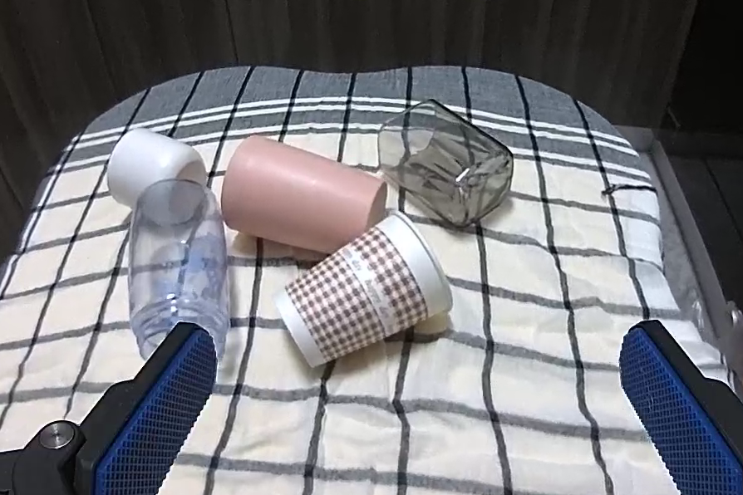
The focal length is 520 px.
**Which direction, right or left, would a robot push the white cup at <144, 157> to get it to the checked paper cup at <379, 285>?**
Right

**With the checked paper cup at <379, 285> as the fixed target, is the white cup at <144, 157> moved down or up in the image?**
Down

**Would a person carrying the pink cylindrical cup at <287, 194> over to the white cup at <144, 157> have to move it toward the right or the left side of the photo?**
Left

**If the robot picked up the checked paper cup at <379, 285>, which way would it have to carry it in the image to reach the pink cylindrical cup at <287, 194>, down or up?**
Up

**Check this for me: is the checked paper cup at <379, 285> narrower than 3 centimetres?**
Nope

